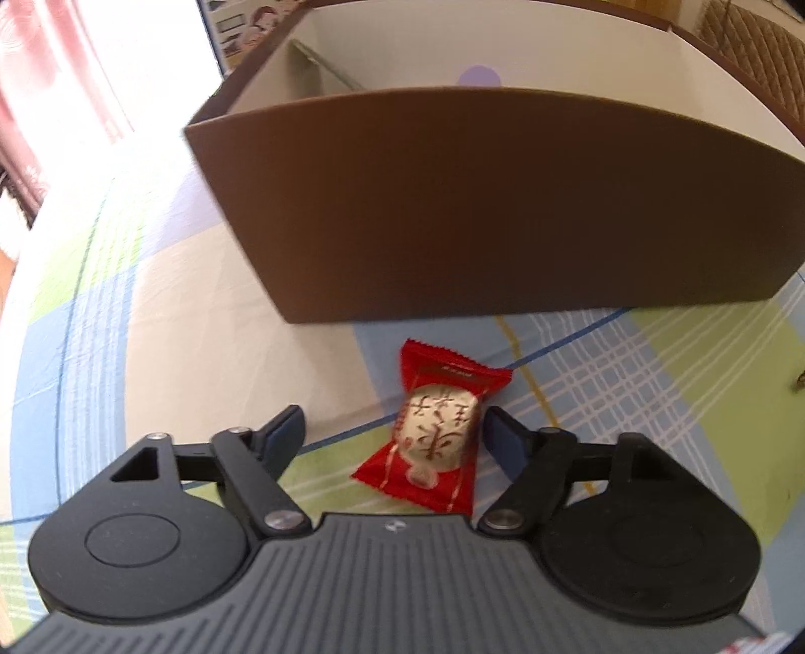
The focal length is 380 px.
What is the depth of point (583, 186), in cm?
11.2
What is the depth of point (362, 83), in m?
0.296
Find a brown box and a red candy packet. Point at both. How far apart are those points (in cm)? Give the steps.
Brown box: pixel (619, 171), depth ≈ 10.4 cm
Red candy packet: pixel (426, 466), depth ≈ 13.7 cm
Difference across the image ≈ 12.5 cm
Depth difference = 13.7 − 10.4 = 3.3 cm
Total distance = √(difference across the image² + depth difference²) = √(12.5² + 3.3²) = 12.9 cm
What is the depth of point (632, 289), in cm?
16.7
